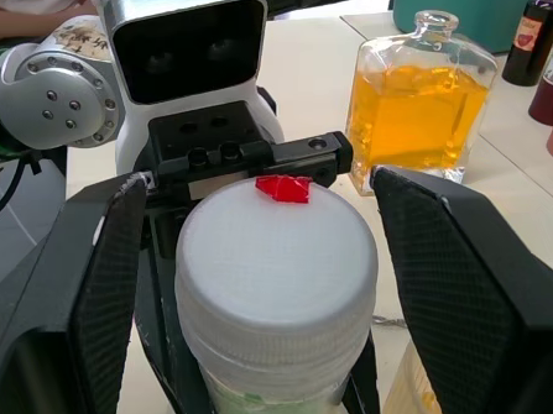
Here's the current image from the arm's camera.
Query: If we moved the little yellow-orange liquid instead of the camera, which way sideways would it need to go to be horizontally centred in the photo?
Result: left
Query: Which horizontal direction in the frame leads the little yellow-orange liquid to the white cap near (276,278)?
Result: left
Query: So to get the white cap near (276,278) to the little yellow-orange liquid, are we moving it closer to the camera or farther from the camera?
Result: farther
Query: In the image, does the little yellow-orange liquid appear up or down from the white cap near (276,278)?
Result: up
